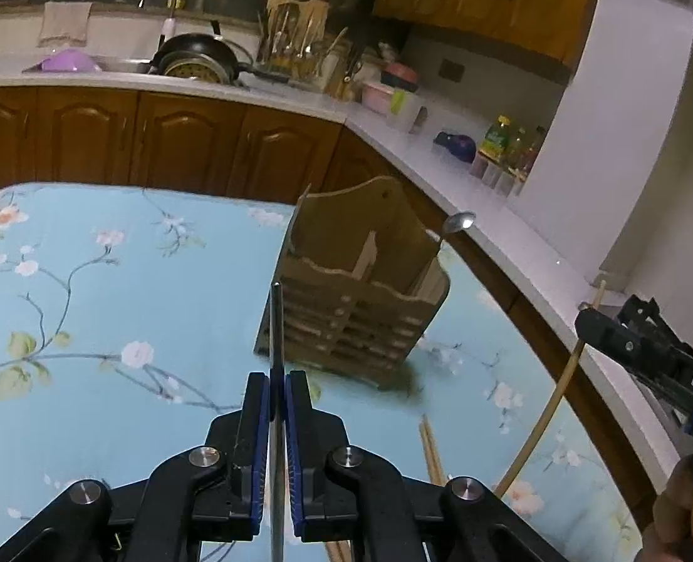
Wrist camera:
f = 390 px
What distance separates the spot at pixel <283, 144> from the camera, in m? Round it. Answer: Somewhere near 1.29 m.
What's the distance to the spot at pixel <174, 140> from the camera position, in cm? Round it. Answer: It's roughly 113 cm from the lens.
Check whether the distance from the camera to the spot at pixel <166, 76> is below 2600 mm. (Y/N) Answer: Y
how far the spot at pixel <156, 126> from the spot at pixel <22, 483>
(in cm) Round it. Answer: That's roughly 118 cm.
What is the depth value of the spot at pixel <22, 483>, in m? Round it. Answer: Estimated at 0.17 m.
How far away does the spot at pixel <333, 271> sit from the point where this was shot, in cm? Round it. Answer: That's 32 cm.
